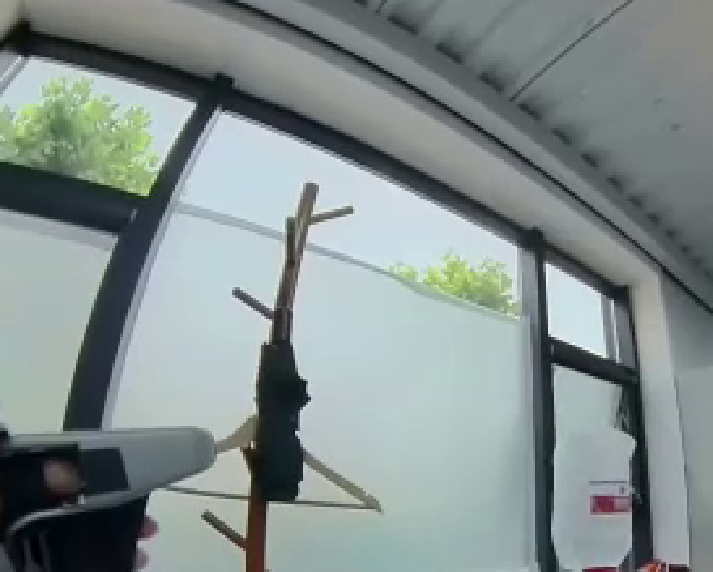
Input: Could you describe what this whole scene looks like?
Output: A wooden coat stand with short branch-like pegs holds a hanger and a dark, folded item that looks like an umbrella. Behind it are large dark-framed windows, frosted over most of their height, with green treetops and pale sky showing above. Part of a grey and black device pokes in at the lower left, and a ribbed grey ceiling is overhead.
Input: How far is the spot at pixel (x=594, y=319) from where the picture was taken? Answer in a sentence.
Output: The camera is 2.27 m from the spot at pixel (x=594, y=319).
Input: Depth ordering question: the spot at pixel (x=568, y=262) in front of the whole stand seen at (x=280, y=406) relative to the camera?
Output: no
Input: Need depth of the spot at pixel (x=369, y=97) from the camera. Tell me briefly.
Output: Estimated at 1.68 m.
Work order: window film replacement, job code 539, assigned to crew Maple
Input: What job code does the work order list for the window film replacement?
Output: The job code is 539.
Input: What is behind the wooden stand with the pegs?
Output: A large, mostly frosted window is behind it.
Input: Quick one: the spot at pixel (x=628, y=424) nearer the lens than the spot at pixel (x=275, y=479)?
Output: no
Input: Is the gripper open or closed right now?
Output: I can't tell, because only part of the device shows at the left edge.
